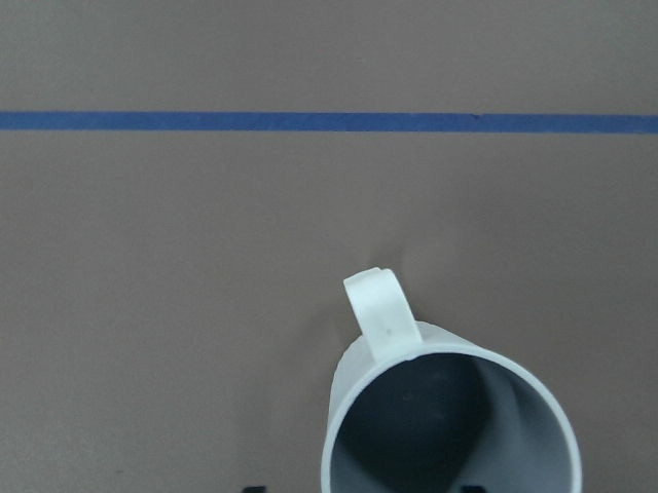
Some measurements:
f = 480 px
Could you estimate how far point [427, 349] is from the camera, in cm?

The camera is 17 centimeters from point [427, 349].

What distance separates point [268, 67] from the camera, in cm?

The depth is 25 centimeters.

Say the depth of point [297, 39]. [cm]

Its depth is about 25 centimeters.

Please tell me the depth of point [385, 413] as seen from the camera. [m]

Point [385, 413] sits about 0.23 meters away.

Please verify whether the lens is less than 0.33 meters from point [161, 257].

yes

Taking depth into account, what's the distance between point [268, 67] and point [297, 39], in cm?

Approximately 2 centimeters.

